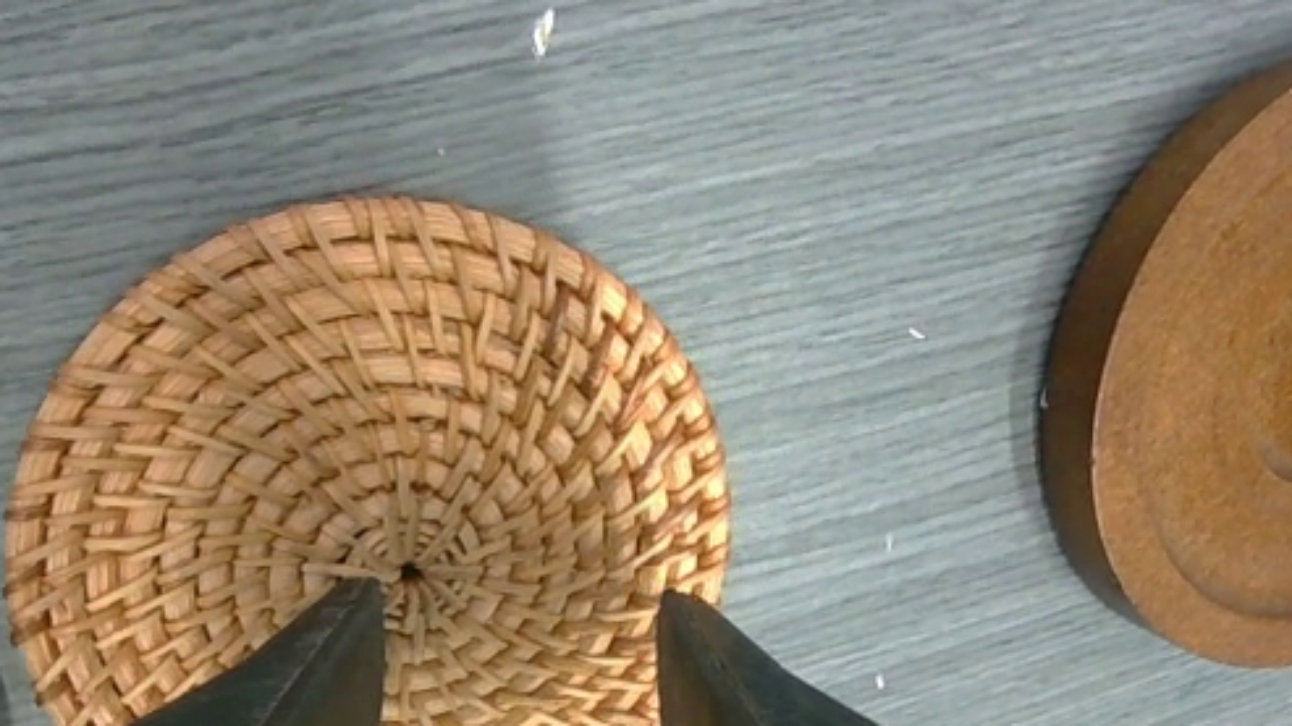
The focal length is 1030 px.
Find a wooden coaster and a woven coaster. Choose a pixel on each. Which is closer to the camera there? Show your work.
Wooden coaster: pixel (1206, 365), depth ≈ 16.9 cm
Woven coaster: pixel (404, 391), depth ≈ 14.1 cm
Comparison: 14.1 < 16.9
Closer: woven coaster
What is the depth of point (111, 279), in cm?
13.5
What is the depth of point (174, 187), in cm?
13.4
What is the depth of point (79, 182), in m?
0.131
